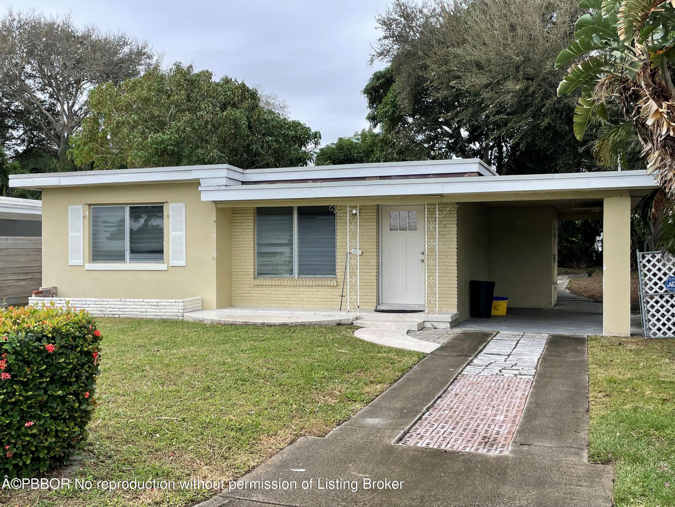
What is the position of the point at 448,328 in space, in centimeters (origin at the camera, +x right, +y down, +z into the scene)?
(217, 147, 1134)

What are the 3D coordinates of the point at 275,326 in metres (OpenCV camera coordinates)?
(-1.23, 1.43, 11.47)

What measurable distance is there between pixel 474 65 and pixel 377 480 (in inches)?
680

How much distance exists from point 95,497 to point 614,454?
404 centimetres

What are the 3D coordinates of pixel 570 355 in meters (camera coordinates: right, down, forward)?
(3.58, 1.57, 8.91)

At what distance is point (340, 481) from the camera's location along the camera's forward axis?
4363 millimetres

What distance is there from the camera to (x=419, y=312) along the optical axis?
12328 mm

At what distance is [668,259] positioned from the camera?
10.6 metres

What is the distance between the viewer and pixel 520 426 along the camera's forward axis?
562 centimetres

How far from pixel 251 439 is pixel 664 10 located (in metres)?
7.74

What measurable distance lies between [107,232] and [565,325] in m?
10.6

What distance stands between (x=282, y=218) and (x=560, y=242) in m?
21.3

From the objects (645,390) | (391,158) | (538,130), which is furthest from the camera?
(391,158)

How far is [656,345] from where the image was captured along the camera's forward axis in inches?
381

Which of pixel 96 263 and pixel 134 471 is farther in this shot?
pixel 96 263

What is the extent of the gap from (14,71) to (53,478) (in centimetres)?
3372

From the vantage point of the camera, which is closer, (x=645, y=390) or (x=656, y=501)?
(x=656, y=501)

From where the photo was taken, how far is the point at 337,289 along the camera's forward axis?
42.8 ft

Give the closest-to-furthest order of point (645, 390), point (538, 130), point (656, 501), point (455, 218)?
1. point (656, 501)
2. point (645, 390)
3. point (455, 218)
4. point (538, 130)

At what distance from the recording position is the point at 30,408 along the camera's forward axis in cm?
412

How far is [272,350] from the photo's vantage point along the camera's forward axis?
9.06m

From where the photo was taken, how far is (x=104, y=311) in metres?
13.1

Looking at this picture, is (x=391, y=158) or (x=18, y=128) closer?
(x=391, y=158)
